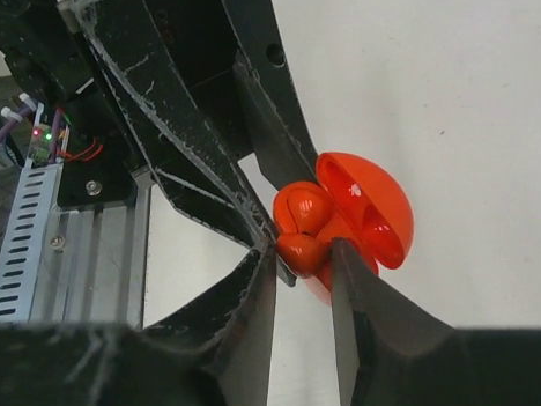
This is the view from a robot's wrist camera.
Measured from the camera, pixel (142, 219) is 16.0 inches away.
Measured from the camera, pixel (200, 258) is 14.9 inches away.
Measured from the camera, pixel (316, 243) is 6.0 inches away.
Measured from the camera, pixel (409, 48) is 18.1 inches away.
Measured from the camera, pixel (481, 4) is 18.9 inches away.
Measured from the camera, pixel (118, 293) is 14.9 inches away.
